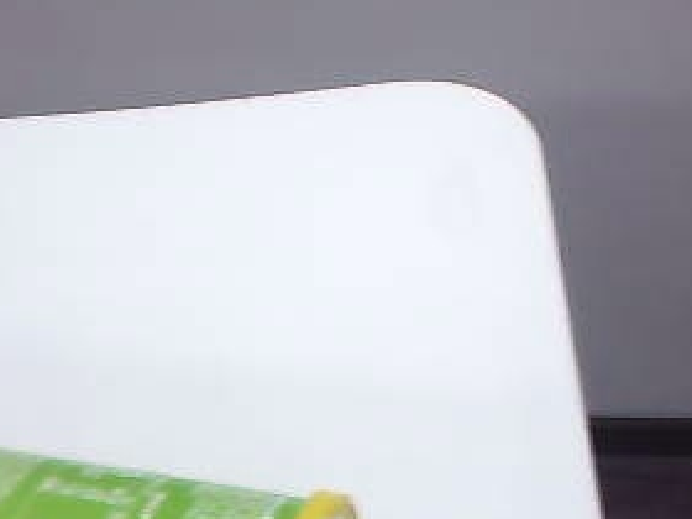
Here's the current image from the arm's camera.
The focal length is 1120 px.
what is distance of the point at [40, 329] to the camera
approx. 38.8 cm
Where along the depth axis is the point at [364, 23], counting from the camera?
approx. 82.9 cm
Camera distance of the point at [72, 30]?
approx. 84.9 cm
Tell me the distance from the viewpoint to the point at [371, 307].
approx. 38.7 cm
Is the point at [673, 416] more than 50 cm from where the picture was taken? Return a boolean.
true
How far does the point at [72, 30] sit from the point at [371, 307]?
approx. 54.5 cm
